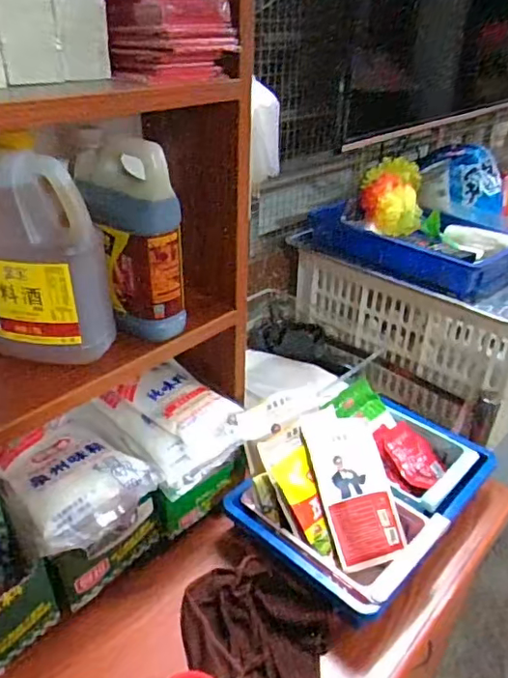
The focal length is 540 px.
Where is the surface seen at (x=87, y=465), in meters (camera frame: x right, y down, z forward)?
(-0.200, 0.152, 0.651)

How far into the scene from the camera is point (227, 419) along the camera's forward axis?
762 millimetres

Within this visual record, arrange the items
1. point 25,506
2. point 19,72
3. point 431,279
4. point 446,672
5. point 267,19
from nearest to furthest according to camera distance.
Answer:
point 19,72
point 25,506
point 267,19
point 431,279
point 446,672

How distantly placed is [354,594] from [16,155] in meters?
0.599

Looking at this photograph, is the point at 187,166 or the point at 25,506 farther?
the point at 187,166

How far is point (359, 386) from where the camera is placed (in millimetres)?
936

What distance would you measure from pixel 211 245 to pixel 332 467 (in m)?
0.343

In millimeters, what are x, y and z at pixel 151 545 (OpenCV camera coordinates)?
(-138, 276, 723)

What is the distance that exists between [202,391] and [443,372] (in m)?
0.493

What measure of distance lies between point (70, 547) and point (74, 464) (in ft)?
0.335

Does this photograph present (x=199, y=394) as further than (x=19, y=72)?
Yes

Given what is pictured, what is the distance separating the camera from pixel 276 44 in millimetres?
891

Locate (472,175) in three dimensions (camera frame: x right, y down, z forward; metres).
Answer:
(0.495, -0.370, 1.238)

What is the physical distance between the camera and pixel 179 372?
2.621 feet

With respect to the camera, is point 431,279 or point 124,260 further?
point 431,279

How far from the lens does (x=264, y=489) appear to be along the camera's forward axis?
727 mm

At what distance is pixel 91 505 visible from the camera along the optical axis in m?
0.612

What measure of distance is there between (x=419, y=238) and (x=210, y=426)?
1.935 ft

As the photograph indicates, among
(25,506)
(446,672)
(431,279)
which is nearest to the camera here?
(25,506)

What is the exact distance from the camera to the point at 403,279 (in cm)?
103.2

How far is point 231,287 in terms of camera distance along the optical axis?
0.727 metres

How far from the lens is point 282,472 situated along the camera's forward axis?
0.717 m

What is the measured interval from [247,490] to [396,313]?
473mm
